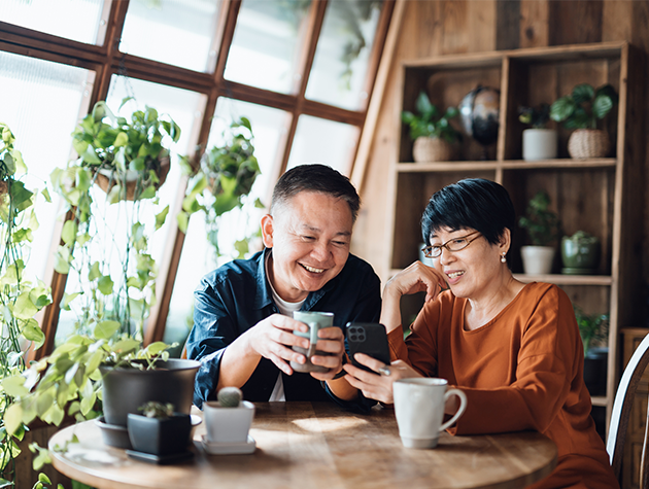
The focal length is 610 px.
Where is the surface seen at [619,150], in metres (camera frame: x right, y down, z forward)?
(1.48, -0.47, 3.07)

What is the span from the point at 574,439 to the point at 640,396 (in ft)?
5.53

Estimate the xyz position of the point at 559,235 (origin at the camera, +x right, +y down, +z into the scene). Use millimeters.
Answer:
(1303, -51, 3396)

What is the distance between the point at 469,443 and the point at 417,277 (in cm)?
61

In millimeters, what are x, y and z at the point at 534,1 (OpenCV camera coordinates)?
(1203, -1395, 3521)

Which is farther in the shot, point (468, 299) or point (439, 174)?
point (439, 174)

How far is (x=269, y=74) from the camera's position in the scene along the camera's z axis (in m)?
3.53

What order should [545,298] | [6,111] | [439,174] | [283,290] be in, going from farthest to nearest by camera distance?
[439,174] → [6,111] → [283,290] → [545,298]

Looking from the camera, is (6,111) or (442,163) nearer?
(6,111)

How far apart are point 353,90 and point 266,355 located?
301cm

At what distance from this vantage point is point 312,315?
121 centimetres

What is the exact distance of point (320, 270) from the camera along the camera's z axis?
64.6 inches

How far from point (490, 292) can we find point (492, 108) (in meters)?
2.08

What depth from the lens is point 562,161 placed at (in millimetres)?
3240

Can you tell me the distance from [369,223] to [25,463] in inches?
94.5

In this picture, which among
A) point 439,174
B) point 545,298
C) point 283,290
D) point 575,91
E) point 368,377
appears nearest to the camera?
point 368,377

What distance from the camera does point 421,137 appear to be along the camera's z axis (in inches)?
143

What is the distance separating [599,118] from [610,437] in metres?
2.22

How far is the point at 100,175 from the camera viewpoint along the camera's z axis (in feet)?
7.45

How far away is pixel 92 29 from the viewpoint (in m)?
2.77

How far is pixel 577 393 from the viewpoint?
151 centimetres

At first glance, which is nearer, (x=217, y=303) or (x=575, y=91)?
(x=217, y=303)

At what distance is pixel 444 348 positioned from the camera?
1722 millimetres
